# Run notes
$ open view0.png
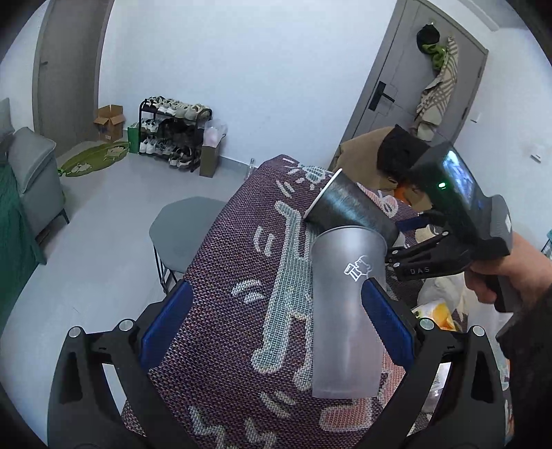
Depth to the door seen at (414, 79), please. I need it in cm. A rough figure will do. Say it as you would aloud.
One hundred three centimetres

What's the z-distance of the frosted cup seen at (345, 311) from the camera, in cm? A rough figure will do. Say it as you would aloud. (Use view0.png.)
Fifteen centimetres

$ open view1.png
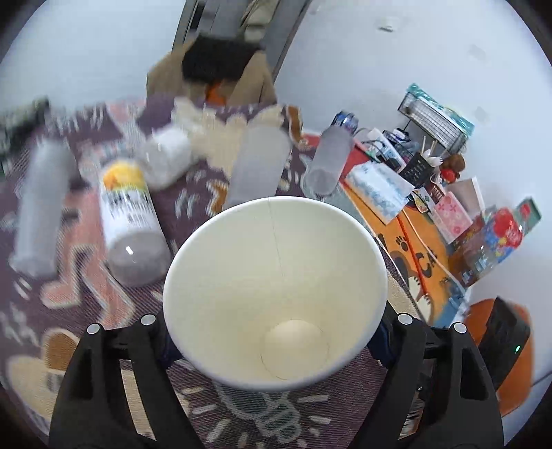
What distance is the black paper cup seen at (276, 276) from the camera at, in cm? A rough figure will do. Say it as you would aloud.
Eleven centimetres

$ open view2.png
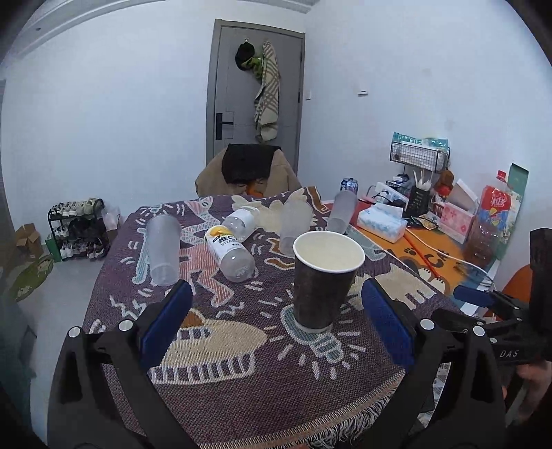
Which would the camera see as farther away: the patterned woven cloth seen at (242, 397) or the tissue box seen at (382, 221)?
The tissue box

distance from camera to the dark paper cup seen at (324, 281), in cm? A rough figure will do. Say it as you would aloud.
Twenty-two centimetres

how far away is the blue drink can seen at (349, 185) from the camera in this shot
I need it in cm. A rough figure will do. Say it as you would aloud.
Seventy-one centimetres

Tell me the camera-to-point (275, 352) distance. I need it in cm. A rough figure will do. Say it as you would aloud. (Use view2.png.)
Twenty-five centimetres

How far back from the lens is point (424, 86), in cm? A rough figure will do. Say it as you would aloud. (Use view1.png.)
Sixty-two centimetres

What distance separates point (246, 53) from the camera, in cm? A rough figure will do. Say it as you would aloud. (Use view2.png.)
One hundred forty centimetres

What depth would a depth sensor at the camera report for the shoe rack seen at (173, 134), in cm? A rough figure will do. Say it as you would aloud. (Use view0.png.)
One hundred forty-four centimetres

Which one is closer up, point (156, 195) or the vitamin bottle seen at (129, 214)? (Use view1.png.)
The vitamin bottle seen at (129, 214)

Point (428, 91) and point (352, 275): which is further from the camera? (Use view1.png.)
Point (428, 91)

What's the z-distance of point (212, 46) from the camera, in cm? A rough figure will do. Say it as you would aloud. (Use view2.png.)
One hundred thirty centimetres

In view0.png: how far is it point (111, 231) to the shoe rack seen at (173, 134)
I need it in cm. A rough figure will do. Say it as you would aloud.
Eighty-nine centimetres

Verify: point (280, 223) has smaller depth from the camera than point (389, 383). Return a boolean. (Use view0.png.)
False

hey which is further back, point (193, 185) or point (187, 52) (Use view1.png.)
Point (187, 52)

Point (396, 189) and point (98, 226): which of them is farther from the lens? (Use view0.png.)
Point (98, 226)

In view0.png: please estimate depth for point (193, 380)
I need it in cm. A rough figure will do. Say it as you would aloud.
Eleven centimetres

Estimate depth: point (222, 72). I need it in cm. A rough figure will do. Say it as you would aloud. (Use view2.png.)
One hundred forty-five centimetres

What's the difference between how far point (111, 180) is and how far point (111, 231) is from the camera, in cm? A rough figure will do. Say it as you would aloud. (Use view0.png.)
Twenty-eight centimetres

